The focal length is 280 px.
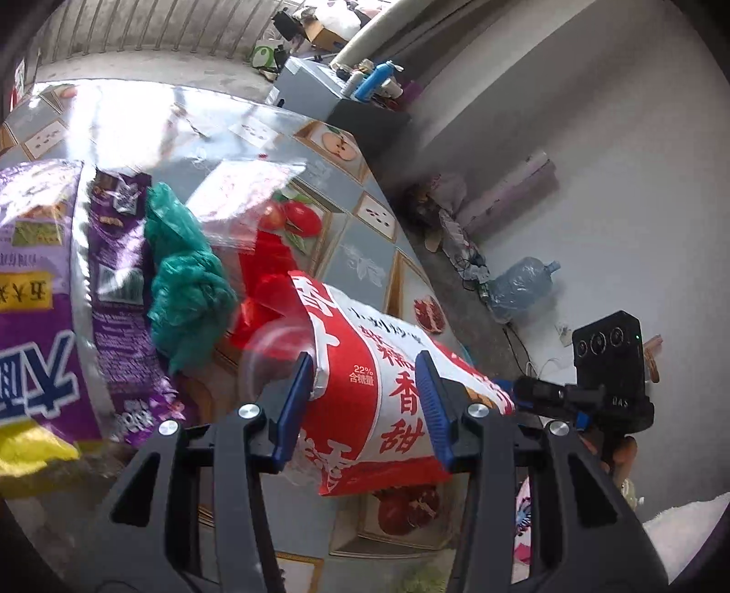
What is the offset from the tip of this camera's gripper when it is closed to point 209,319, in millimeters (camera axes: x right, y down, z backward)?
(-90, -18, -12)

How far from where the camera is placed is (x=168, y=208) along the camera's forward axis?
13.3 cm

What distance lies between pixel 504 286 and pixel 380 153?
1001 mm

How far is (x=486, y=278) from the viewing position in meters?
1.447

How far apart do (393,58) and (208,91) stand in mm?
1189

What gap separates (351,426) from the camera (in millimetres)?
116

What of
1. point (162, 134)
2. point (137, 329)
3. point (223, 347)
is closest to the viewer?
point (137, 329)

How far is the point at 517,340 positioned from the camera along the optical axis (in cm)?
157.2

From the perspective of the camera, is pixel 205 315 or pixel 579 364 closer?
pixel 205 315

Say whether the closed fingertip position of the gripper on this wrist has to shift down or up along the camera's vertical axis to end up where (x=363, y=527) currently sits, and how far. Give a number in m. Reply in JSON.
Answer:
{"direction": "down", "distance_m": 0.149}

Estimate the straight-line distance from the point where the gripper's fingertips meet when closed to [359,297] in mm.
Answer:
151

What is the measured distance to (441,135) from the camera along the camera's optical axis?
3.941ft

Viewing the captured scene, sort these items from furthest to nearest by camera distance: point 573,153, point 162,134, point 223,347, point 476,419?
1. point 573,153
2. point 162,134
3. point 223,347
4. point 476,419

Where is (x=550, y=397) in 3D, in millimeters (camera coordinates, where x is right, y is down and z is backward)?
(134, 78, -162)

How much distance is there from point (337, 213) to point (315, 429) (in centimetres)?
26.0

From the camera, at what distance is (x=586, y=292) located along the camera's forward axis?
1.283 m

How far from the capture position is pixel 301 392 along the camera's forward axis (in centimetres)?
9.6

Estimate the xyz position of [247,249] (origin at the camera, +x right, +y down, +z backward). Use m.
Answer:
(-0.084, -0.029, -0.183)

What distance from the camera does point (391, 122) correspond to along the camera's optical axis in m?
1.142

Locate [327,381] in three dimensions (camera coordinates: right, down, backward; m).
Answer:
(-0.017, 0.039, -0.114)

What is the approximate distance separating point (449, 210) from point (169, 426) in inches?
65.50

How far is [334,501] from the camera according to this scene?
162mm

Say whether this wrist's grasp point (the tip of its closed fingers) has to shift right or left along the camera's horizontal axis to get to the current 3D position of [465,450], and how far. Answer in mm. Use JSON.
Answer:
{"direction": "right", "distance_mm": 27}

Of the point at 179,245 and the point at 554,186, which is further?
the point at 554,186

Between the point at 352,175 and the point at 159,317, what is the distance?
330mm

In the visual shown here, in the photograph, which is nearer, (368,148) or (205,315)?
(205,315)

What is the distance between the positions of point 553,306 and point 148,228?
1.838 metres
